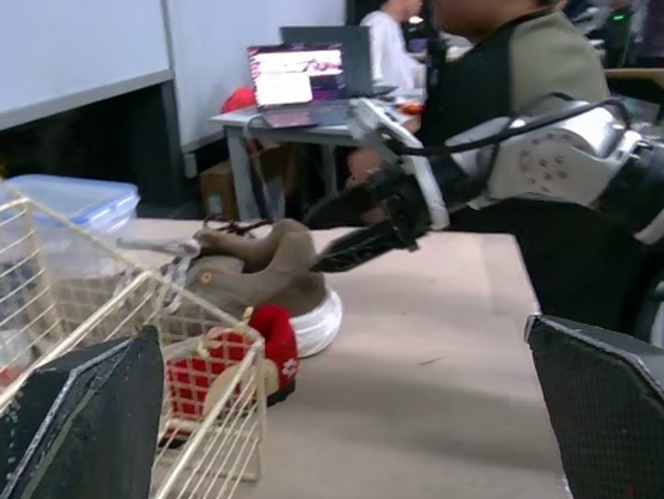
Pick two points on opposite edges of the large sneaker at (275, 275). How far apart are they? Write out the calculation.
Real size: about 14.5 cm
Edges: (202, 231), (342, 315)
Size in the image = sqrt((342 - 202)^2 + (315 - 231)^2) = 163 px
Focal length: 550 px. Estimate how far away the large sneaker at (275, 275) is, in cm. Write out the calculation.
Distance = focal length * real size / size in the image = 550 * 14.5 / 163 = 48.9 cm
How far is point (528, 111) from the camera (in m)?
0.374
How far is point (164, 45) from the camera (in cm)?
145.8
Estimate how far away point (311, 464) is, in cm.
37.0
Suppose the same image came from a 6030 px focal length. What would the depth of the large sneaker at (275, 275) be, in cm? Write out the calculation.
Distance = focal length * real size / size in the image = 6030 * 14.5 / 163 = 536.4 cm
